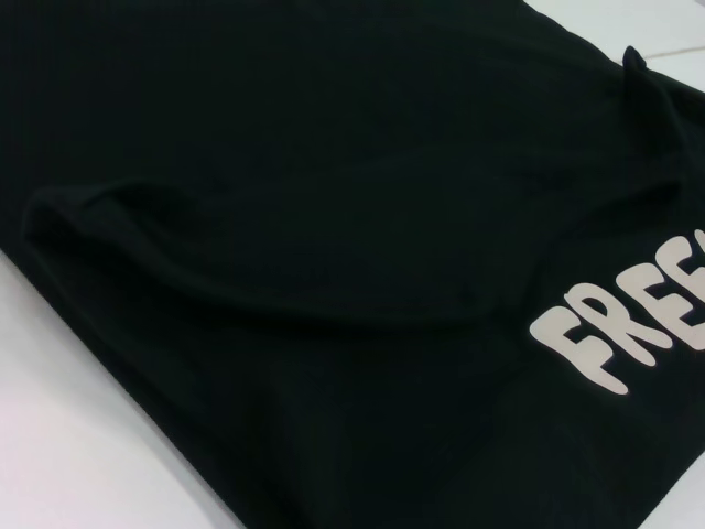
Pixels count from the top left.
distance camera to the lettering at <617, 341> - 31 cm
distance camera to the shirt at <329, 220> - 32 cm
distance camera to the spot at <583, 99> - 49 cm
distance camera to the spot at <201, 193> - 31 cm
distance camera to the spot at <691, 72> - 62 cm
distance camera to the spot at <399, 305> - 29 cm
